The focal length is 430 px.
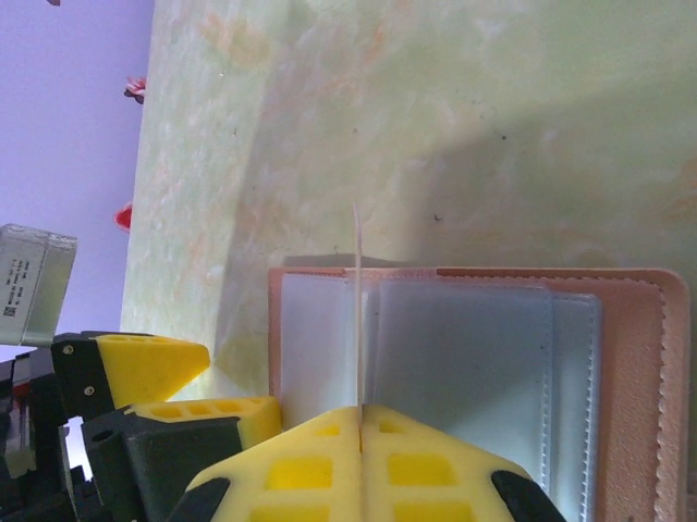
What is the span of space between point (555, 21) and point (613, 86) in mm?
26

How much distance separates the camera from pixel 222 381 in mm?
252

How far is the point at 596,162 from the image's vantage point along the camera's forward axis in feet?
0.314

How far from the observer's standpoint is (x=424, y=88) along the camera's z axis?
0.140 m

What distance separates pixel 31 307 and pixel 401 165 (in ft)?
0.492

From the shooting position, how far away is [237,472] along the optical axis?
6.5 cm

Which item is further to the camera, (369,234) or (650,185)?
(369,234)

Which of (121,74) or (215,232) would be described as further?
(121,74)

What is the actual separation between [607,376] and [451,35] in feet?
0.354

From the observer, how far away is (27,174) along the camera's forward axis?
1.673 ft

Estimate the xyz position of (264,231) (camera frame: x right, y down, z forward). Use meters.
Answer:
(-0.046, -0.016, 0.225)

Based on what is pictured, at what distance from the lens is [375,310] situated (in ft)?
0.472

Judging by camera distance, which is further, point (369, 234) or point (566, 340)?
point (369, 234)

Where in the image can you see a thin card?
(359, 315)

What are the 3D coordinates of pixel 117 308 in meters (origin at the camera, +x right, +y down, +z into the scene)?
(-0.322, 0.064, 0.578)

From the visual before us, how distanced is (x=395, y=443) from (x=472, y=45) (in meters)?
0.114

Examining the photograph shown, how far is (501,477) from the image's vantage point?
0.201ft

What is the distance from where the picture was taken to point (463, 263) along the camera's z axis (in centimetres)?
12.2
